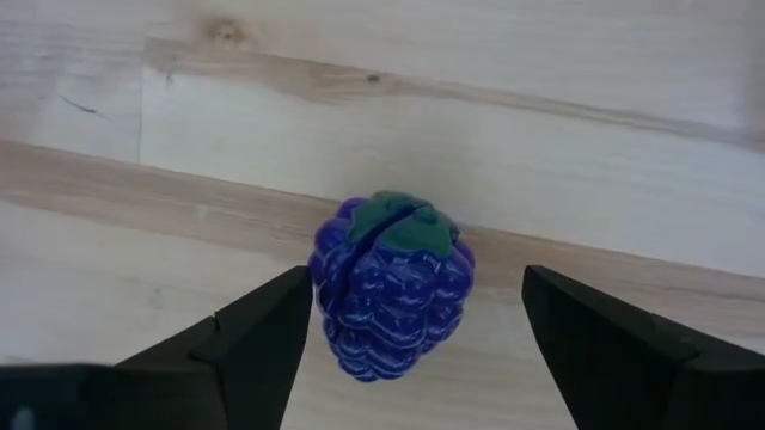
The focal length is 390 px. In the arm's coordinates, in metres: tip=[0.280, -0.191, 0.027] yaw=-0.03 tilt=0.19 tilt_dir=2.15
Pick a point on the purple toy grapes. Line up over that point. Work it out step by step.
Purple toy grapes: pixel (392, 284)
Where the gripper would land: (421, 286)
Offset right in the image ≈ -0.007 m
Offset up in the image ≈ 0.002 m
Image right, in the arm's axes = (cos(yaw), sin(yaw)) = (cos(-0.03), sin(-0.03)) = (1.000, -0.030)
Image up, in the arm's axes = (-sin(yaw), cos(yaw)) = (0.030, 1.000)
Move = offset right * image right + offset up * image up = -0.007 * (1.000, -0.030) + 0.002 * (0.030, 1.000) = (-0.007, 0.002) m
Goal = tip + move = (0.280, -0.191) + (-0.007, 0.002) = (0.273, -0.189) m
Distance to move = sqrt((-0.007)^2 + 0.002^2) = 0.007 m
Lined up before moving (within 0.02 m)? 0.007 < 0.02, so yes
